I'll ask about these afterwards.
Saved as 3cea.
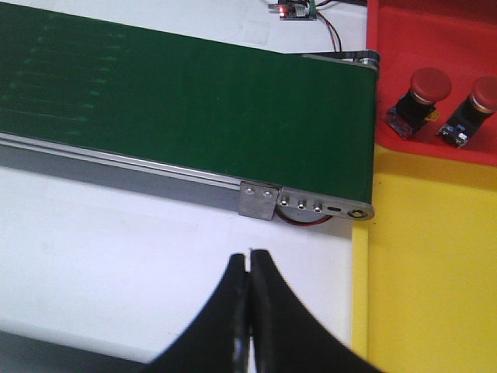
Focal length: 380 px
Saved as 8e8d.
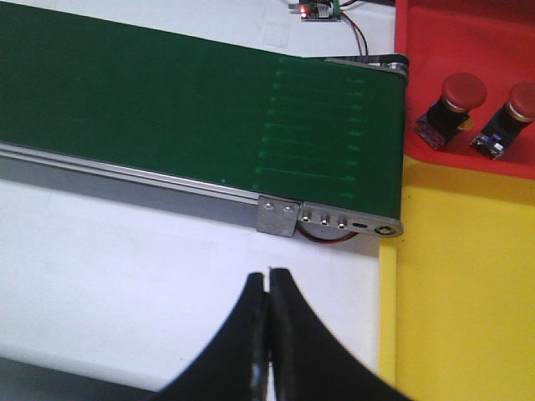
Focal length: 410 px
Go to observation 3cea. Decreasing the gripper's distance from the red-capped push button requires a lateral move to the right.
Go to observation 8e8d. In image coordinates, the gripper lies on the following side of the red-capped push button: left.
